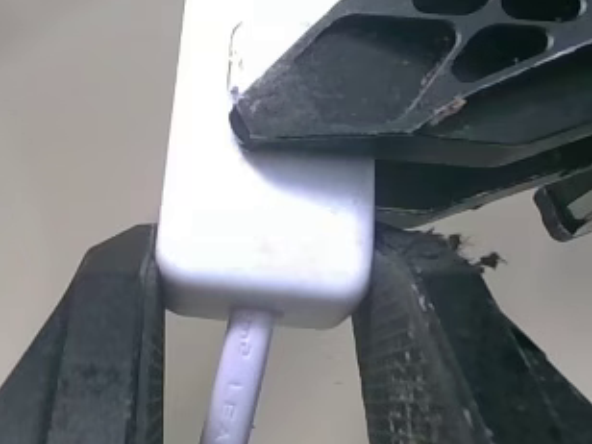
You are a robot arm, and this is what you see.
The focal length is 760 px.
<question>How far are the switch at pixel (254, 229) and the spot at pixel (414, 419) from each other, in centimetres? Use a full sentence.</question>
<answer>The straight-line distance between the switch at pixel (254, 229) and the spot at pixel (414, 419) is 2.5 cm.</answer>
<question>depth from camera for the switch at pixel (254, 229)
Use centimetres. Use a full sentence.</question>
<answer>From the lens, the switch at pixel (254, 229) is about 8.3 cm away.</answer>
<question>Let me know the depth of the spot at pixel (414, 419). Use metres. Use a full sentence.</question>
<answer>The range from the camera to the spot at pixel (414, 419) is 0.073 m.</answer>
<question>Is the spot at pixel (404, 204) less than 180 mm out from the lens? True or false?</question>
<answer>true</answer>
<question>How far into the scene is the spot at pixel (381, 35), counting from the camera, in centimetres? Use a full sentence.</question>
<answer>Relative to the camera, the spot at pixel (381, 35) sits at a depth of 9.2 cm.</answer>
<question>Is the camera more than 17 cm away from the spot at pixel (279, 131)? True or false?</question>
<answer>false</answer>
